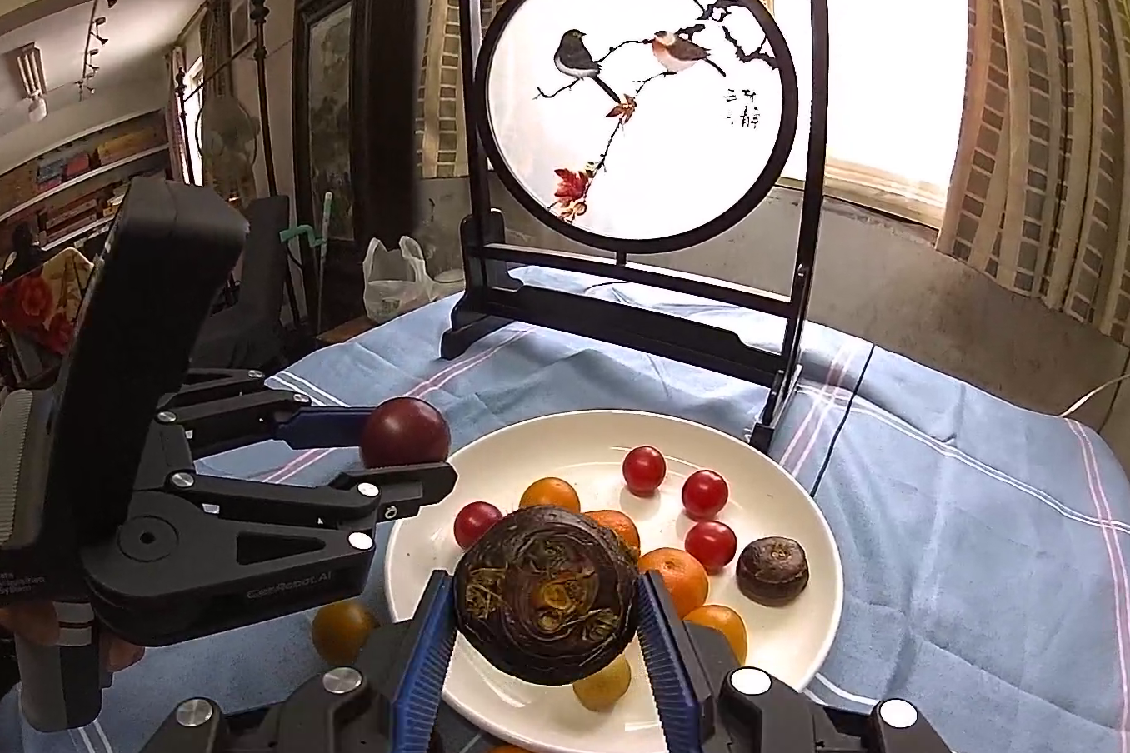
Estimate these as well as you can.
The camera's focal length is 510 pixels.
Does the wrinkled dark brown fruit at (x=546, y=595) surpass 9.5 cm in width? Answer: no
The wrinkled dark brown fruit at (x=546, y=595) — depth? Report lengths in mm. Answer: Around 109 mm.
